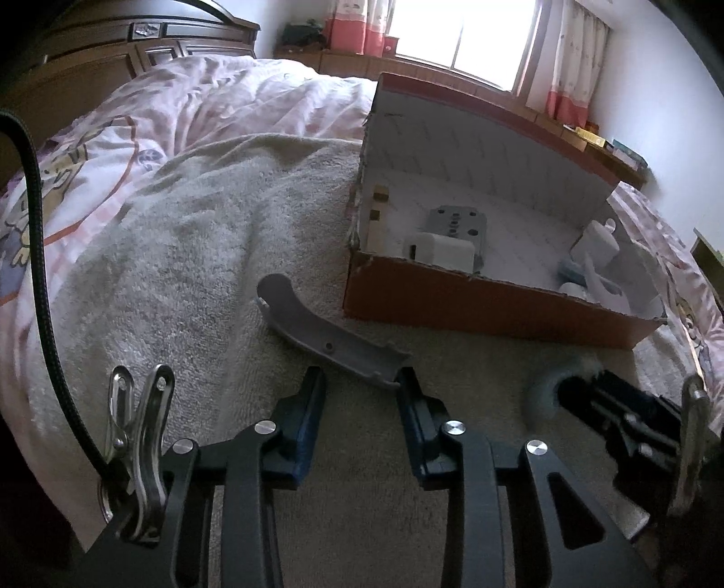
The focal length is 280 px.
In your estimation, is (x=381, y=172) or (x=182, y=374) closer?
(x=182, y=374)

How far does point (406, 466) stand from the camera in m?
0.11

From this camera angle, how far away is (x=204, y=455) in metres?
0.06

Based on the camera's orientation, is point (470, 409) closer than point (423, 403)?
No

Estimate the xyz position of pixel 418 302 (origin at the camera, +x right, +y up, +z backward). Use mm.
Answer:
(26, 1, -127)

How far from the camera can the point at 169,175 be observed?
0.20m

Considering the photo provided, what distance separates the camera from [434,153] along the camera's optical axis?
217 millimetres

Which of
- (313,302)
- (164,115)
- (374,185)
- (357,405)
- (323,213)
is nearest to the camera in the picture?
(357,405)

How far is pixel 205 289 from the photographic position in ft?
0.42

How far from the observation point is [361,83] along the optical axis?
466mm

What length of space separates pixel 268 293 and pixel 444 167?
200 mm

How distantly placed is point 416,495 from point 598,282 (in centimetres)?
18.9

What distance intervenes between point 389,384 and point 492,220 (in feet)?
0.59

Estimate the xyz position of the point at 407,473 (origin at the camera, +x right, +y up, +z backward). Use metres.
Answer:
(0.020, -0.074, -0.104)

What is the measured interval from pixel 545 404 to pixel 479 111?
22.3 cm

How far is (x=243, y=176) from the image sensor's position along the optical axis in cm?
19.4

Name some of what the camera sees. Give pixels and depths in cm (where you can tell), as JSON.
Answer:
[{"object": "grey drilled plate", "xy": [457, 221], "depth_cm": 17.7}, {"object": "beige towel", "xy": [190, 253], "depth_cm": 13.7}, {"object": "orange cardboard box", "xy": [474, 303], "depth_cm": 12.3}, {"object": "dark wooden headboard", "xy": [90, 59]}, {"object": "pink patterned quilt", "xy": [235, 94], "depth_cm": 38.0}, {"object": "white charger block", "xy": [441, 251], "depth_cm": 12.4}]

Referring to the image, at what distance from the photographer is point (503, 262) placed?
0.19m
